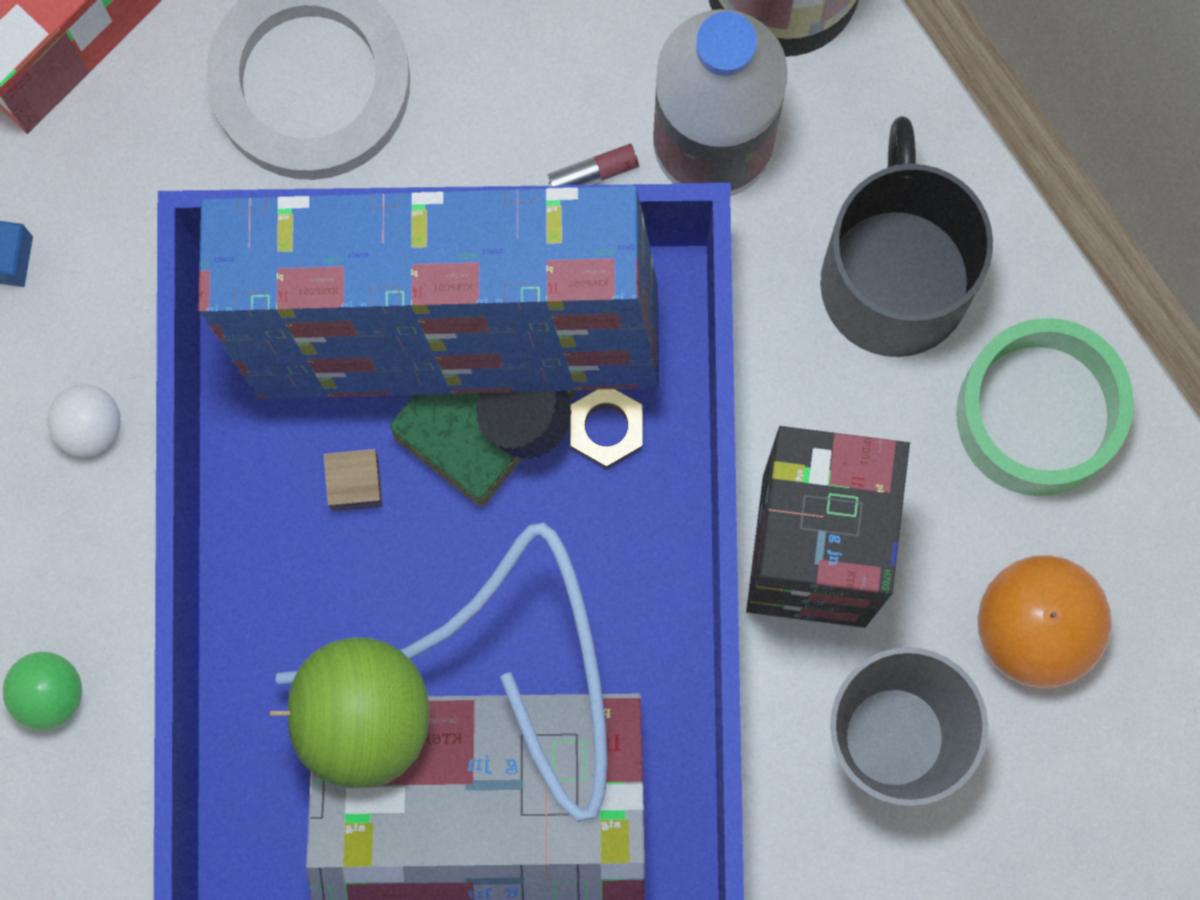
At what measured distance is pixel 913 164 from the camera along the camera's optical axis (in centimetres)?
181.4

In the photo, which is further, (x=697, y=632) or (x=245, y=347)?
(x=697, y=632)

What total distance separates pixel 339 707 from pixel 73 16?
0.40 metres

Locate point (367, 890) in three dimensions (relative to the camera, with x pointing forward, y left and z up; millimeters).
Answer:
(1798, 121, -230)

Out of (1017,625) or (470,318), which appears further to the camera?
(1017,625)

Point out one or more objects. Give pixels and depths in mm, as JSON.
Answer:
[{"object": "nut", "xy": [606, 453], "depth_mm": 1880}]

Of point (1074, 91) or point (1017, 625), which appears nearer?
point (1017, 625)

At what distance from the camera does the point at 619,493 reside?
1.90 metres

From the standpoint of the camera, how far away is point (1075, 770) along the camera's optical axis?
6.161 ft

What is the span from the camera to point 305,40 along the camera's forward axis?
193.8cm

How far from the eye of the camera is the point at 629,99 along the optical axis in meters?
1.93

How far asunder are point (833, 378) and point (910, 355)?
0.146ft

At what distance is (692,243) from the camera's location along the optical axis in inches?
75.21

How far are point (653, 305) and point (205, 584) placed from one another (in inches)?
11.92

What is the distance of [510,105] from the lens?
193.2 cm

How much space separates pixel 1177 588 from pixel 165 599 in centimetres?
55.4

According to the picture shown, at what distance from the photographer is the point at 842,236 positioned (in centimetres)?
191.6

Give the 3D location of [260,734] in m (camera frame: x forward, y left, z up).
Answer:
(1.878, 0.185, -0.155)
